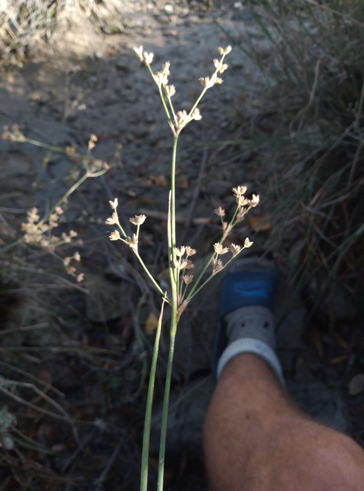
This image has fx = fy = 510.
Is the spot at pixel (47, 310) nearer than 60 centimetres to the camera or not?
A) Yes
B) No
Answer: B
Where along the depth axis is the blue logo on shoe, counting from the camera?
A) 410.1 centimetres
B) 196.7 centimetres
C) 94.3 centimetres
D) 45.2 centimetres
Answer: C
what depth is the ribbed sock cuff at
A) 161.8 centimetres
B) 83.1 centimetres
Answer: B
